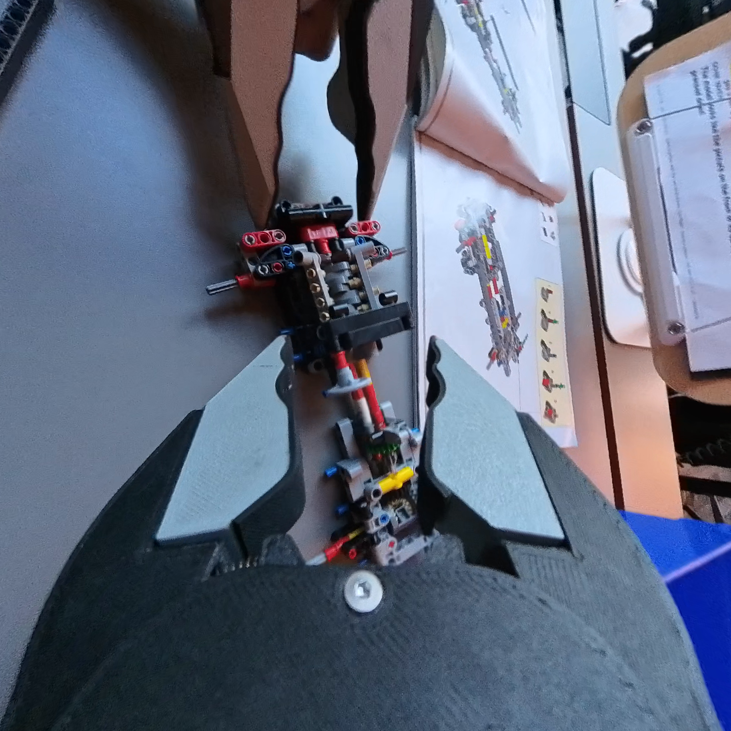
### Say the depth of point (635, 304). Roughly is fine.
Roughly 43 cm.

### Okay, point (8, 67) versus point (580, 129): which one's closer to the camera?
That would be point (8, 67).

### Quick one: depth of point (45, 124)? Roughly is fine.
That's 15 cm.

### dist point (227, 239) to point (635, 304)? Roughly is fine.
They're about 50 cm apart.

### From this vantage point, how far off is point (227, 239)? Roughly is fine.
Depth: 18 cm.

